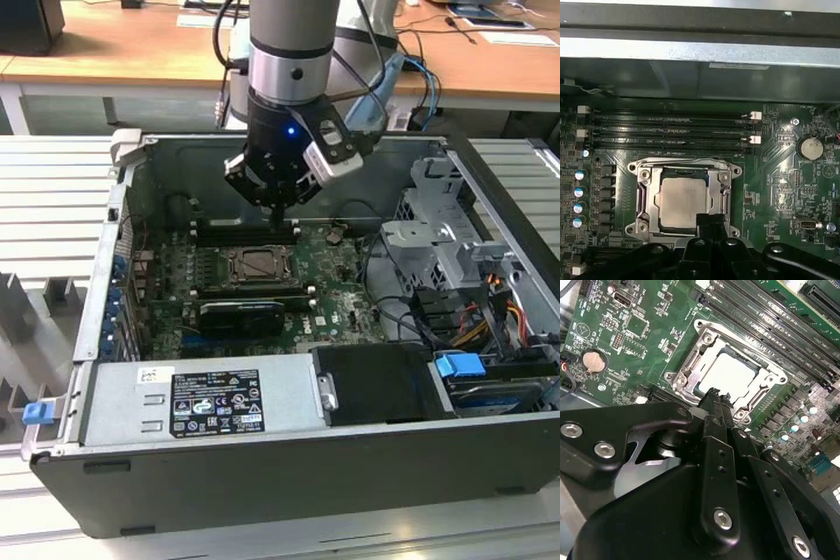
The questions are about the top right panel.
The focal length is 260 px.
Input: Tell me how wide the coin battery located at (x=809, y=147) is.
Output: My estimate is 2.3 centimeters.
